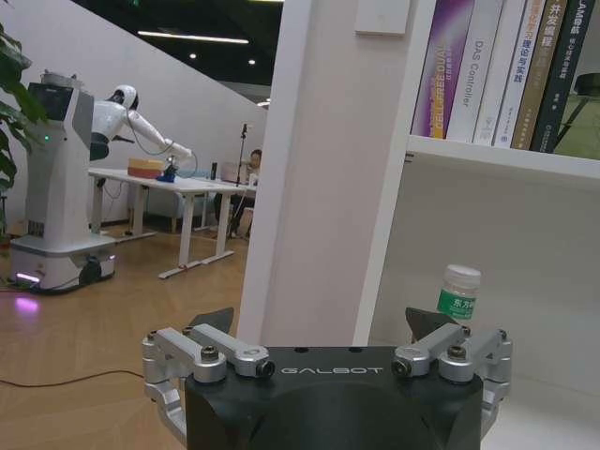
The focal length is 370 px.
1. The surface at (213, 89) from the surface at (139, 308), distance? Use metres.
4.213
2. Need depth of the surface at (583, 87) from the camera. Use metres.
0.461
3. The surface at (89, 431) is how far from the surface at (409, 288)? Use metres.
1.307
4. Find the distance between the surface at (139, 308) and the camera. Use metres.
2.328
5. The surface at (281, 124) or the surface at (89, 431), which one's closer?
surface at (281, 124)
